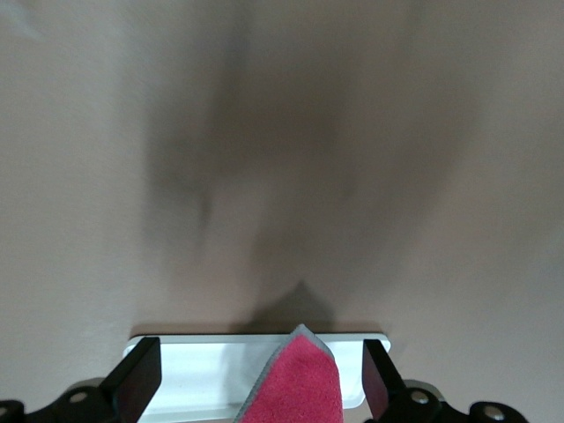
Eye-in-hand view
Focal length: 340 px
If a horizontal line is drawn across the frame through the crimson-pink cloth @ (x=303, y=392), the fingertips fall above it.
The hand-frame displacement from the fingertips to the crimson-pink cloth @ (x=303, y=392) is 0.023 m to the right, 0.066 m down and 0.065 m forward.
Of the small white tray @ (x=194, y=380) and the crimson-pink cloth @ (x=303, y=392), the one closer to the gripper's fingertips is the crimson-pink cloth.
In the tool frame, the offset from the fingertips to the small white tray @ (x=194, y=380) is 0.071 m to the left, 0.098 m down and 0.132 m forward.
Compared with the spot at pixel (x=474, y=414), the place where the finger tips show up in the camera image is higher.
